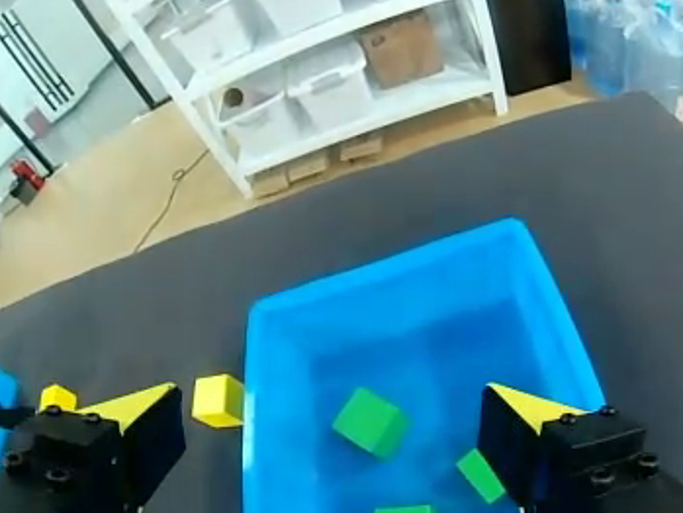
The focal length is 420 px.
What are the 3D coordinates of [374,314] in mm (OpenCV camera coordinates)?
(21, 36, 256)

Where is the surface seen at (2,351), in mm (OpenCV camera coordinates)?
(-572, 164, 513)

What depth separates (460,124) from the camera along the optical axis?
1.528 meters

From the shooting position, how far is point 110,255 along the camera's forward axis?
6.612ft

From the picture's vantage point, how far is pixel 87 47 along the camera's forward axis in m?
2.767

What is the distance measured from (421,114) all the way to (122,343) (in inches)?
60.60

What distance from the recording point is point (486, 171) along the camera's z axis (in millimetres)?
343

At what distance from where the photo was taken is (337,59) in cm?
141.1

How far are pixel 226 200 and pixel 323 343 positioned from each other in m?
1.673

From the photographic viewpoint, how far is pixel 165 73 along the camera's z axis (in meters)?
1.301

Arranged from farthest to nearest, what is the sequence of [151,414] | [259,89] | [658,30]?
[259,89]
[658,30]
[151,414]

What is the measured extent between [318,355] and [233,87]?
1348 millimetres

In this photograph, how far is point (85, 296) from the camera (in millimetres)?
486

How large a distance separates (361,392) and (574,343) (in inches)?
4.72

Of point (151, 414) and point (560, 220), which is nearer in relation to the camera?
point (151, 414)

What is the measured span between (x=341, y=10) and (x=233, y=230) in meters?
1.108

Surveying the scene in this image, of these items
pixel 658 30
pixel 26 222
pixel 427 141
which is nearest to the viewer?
pixel 658 30

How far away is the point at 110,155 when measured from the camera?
9.847 ft

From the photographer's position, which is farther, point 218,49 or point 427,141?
point 427,141

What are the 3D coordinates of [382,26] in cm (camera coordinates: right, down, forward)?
(14.9, -84.4, 135.0)

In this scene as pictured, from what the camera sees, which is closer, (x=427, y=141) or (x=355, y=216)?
(x=355, y=216)

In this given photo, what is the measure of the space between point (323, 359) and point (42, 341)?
1.507 feet

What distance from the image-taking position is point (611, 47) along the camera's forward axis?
108.6cm
